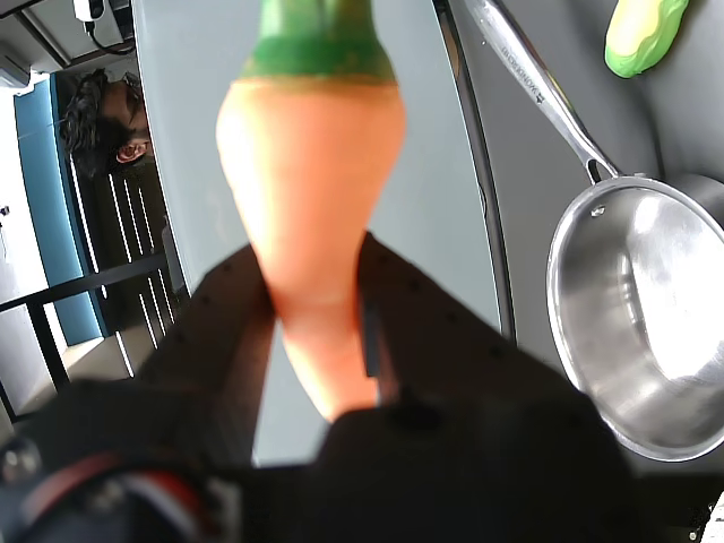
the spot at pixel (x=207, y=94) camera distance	485 millimeters
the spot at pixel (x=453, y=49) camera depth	545 millimeters
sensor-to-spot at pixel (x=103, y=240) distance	3933 millimeters
